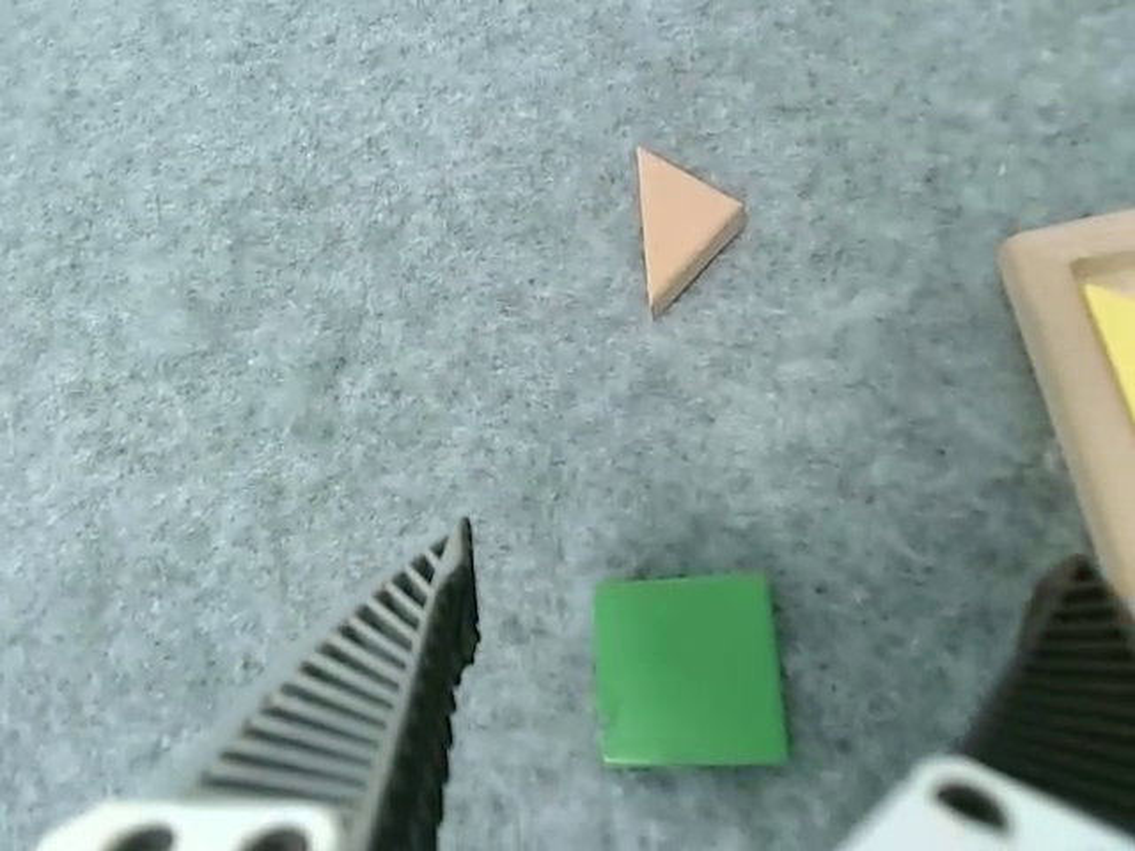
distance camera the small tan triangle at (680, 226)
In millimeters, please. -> 190 mm
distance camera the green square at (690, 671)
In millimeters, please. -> 154 mm
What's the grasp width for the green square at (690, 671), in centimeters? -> 3.6 cm
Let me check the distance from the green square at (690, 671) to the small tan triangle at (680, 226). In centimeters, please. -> 10.2 cm
